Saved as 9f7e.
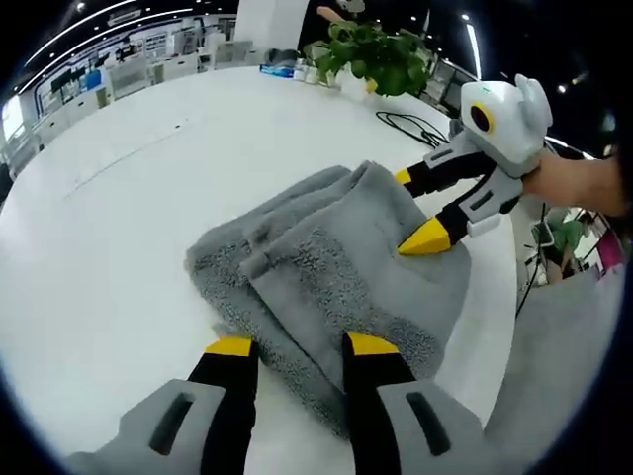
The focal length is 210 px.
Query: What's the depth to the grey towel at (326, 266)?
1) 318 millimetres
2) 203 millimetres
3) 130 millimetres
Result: 3) 130 millimetres
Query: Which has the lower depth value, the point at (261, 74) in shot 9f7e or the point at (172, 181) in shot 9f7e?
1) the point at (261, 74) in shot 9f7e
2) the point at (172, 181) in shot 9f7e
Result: 2) the point at (172, 181) in shot 9f7e
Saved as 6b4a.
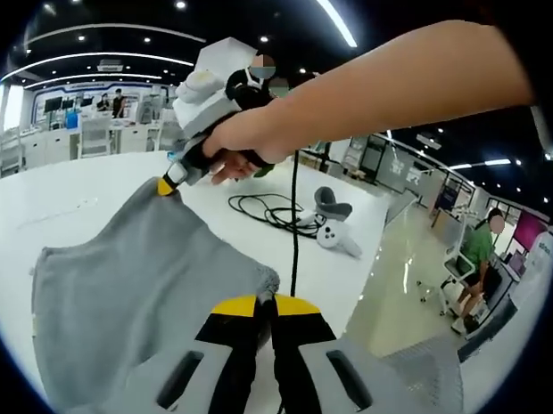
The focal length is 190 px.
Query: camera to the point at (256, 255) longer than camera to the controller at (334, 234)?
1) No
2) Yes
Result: 1) No
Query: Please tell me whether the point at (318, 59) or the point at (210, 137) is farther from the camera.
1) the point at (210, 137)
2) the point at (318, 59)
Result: 2) the point at (318, 59)
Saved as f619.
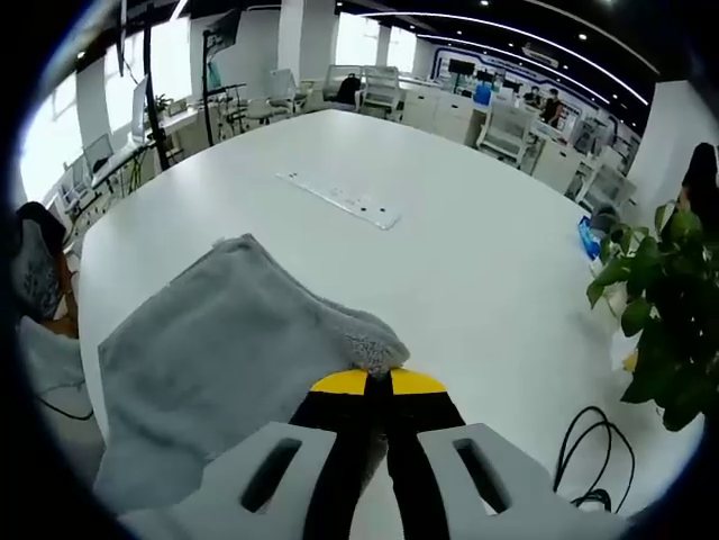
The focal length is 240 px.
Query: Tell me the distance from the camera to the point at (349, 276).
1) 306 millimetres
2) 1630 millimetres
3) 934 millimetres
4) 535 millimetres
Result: 1) 306 millimetres
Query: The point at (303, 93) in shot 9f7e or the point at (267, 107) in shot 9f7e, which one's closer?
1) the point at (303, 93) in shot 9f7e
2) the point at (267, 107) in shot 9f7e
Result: 2) the point at (267, 107) in shot 9f7e
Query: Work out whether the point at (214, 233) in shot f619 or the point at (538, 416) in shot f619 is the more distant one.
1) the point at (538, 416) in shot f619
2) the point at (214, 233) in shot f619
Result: 2) the point at (214, 233) in shot f619
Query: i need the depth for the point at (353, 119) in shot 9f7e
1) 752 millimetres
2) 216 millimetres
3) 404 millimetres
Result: 3) 404 millimetres
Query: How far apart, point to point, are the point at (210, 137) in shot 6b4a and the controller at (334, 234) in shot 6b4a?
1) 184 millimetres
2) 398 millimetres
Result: 2) 398 millimetres
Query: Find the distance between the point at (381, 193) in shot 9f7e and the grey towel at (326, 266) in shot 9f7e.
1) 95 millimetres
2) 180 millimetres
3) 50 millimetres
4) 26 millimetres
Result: 1) 95 millimetres
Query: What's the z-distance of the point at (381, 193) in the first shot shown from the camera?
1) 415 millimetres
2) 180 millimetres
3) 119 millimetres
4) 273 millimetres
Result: 2) 180 millimetres
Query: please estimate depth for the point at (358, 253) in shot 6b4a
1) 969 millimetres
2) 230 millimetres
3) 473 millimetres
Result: 3) 473 millimetres
